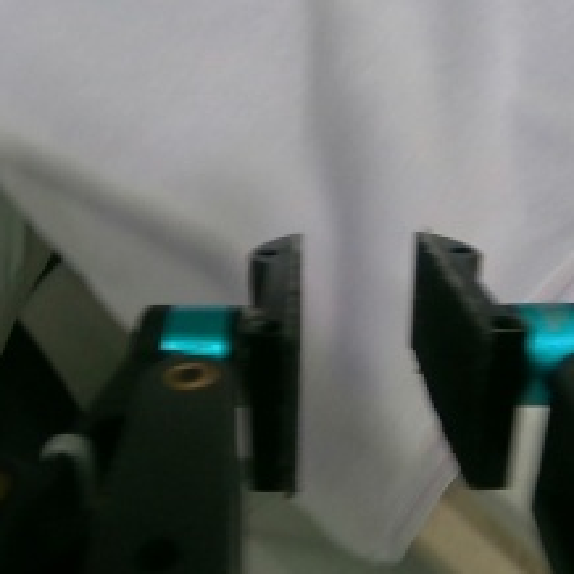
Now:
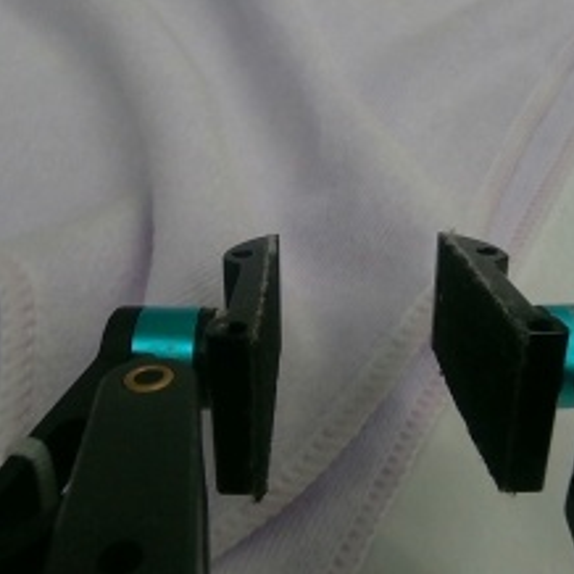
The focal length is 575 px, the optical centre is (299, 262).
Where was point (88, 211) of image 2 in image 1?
[410, 110]
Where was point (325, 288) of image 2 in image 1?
out of view
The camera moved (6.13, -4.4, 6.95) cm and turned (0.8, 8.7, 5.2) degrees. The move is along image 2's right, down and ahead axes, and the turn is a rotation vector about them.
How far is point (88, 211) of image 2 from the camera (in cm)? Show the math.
Match in image 1: (410, 110)
Lens distortion: small
With the camera's turn undone = (410, 110) rotated by (-0.8, -8.7, -5.2) degrees = (308, 116)
Disparity in x = 308 - 88 = 220 px
Pixels from centre = 308 - 299 = 9 px
Depth = (focal length × move right - pixels from centre × move ahead) / disparity = (575 × 6.13 - 9 × 6.95) / 220 = (3524.75 - 62.55) / 220 = 3462.2 / 220 = 15.7 cm
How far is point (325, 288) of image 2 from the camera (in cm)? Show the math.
Match in image 1: out of view, so can't triangulate
Estimated depth ≈ 13.2 cm
